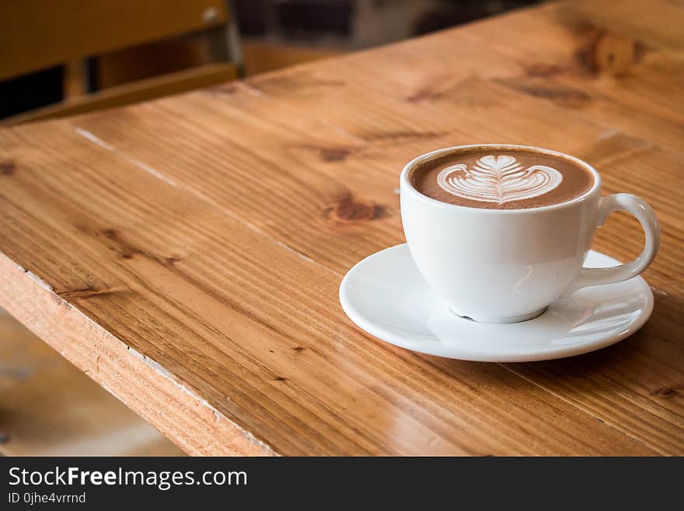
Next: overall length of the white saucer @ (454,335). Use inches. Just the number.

5.9

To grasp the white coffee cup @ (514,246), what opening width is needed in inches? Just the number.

3.3

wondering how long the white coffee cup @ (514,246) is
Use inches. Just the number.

4.7

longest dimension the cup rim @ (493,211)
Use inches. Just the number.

3.9

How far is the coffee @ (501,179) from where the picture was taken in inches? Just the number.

27.2

